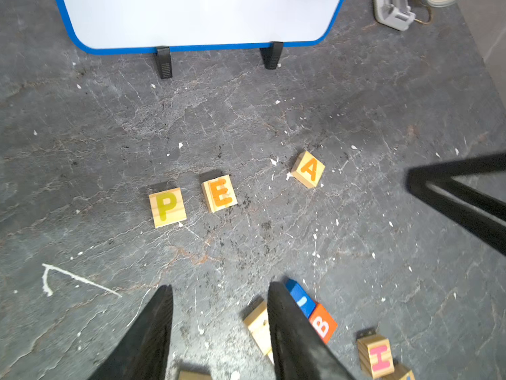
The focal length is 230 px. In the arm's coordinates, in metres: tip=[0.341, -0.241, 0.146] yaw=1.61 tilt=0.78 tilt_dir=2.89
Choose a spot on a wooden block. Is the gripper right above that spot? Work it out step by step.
Wooden block: pixel (218, 188)
Where the gripper would land: (184, 265)
Error right in the image ≈ 0.030 m
Error up in the image ≈ 0.070 m
Image right, in the arm's axes = (cos(yaw), sin(yaw)) = (cos(1.61), sin(1.61)) = (-0.039, 0.999)
Image up, in the arm's axes = (-sin(yaw), cos(yaw)) = (-0.999, -0.039)
Move = error right × image right + error up × image up = 0.030 × (-0.039, 0.999) + 0.070 × (-0.999, -0.039) = (-0.071, 0.027) m
New position = tip + move = (0.341, -0.241) + (-0.071, 0.027) = (0.270, -0.214) m
Distance to move = √((-0.071)² + 0.027²) = 0.076 m
Lined up (within 0.02 m)? 0.076 ≥ 0.02, so no
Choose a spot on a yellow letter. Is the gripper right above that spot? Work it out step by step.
Yellow letter: pixel (168, 195)
Where the gripper would land: (184, 265)
Error right in the image ≈ -0.019 m
Error up in the image ≈ 0.061 m
Image right, in the arm's axes = (cos(yaw), sin(yaw)) = (cos(1.61), sin(1.61)) = (-0.039, 0.999)
Image up, in the arm's axes = (-sin(yaw), cos(yaw)) = (-0.999, -0.039)
Move = error right × image right + error up × image up = -0.019 × (-0.039, 0.999) + 0.061 × (-0.999, -0.039) = (-0.060, -0.021) m
New position = tip + move = (0.341, -0.241) + (-0.060, -0.021) = (0.281, -0.262) m
Distance to move = √((-0.060)² + (-0.021)²) = 0.064 m
Lined up (within 0.02 m)? 0.064 ≥ 0.02, so no
